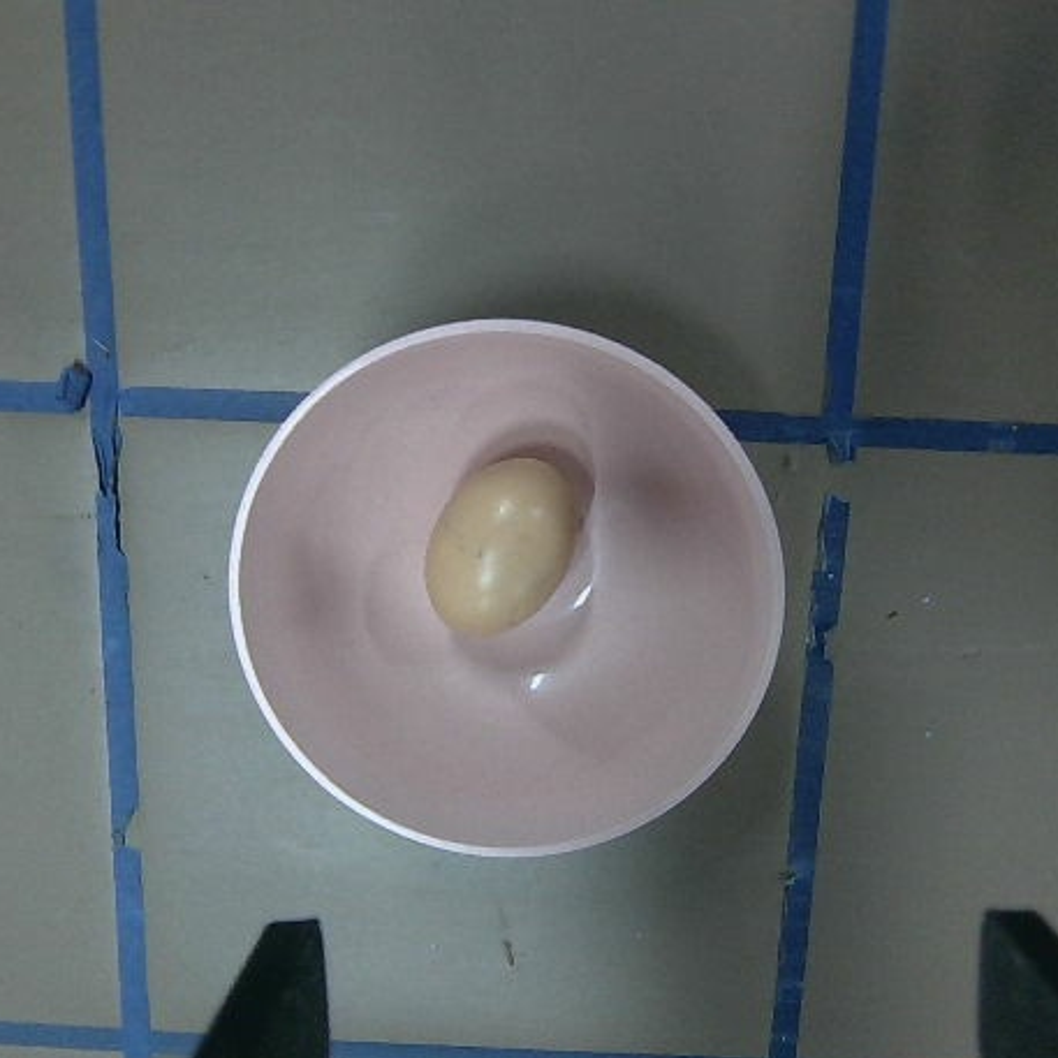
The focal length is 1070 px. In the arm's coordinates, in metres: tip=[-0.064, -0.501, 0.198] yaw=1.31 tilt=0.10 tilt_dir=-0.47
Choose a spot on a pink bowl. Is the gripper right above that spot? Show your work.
Pink bowl: at (538, 739)
Spot straight below the gripper: (613, 618)
Gap right in the image ≈ -0.024 m
Gap up in the image ≈ -0.034 m
Image right, in the arm's axes = (cos(yaw), sin(yaw)) = (cos(1.31), sin(1.31)) = (0.258, 0.966)
Image up, in the arm's axes = (-sin(yaw), cos(yaw)) = (-0.966, 0.258)
Move = gap right × image right + gap up × image up = -0.024 × (0.258, 0.966) + (-0.034) × (-0.966, 0.258) = (0.027, -0.032) m
Goal = tip + move = (-0.064, -0.501) + (0.027, -0.032) = (-0.037, -0.533) m
Distance to move = √(0.027² + (-0.032)²) = 0.042 m
Lined up (within 0.02 m)? 0.042 ≥ 0.02, so no
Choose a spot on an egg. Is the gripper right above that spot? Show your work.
Egg: at (501, 542)
Spot straight below the gripper: (613, 618)
Gap right in the image ≈ -0.034 m
Gap up in the image ≈ 0.029 m
Image right, in the arm's axes = (cos(yaw), sin(yaw)) = (cos(1.31), sin(1.31)) = (0.258, 0.966)
Image up, in the arm's axes = (-sin(yaw), cos(yaw)) = (-0.966, 0.258)
Move = gap right × image right + gap up × image up = -0.034 × (0.258, 0.966) + 0.029 × (-0.966, 0.258) = (-0.037, -0.025) m
Goal = tip + move = (-0.064, -0.501) + (-0.037, -0.025) = (-0.101, -0.526) m
Distance to move = √((-0.037)² + (-0.025)²) = 0.045 m
Lined up (within 0.02 m)? 0.045 ≥ 0.02, so no
